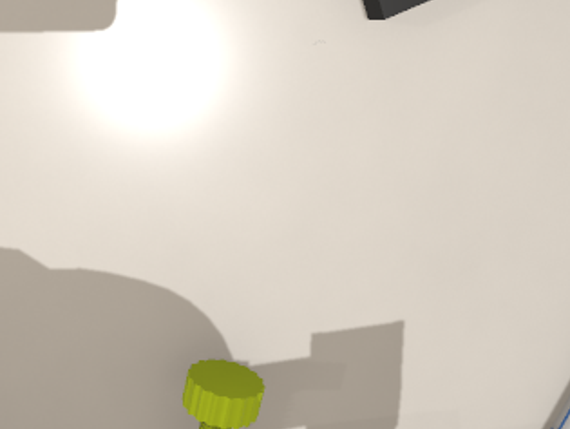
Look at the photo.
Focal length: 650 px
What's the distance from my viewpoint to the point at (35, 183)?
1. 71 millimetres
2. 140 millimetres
2
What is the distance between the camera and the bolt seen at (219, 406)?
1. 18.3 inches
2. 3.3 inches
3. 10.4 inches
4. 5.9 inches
4
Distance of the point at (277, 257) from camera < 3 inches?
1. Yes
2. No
2
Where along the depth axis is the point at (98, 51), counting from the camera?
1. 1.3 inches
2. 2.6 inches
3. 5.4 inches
3
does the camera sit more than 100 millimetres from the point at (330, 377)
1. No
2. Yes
2
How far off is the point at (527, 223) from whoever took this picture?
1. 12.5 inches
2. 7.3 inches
2
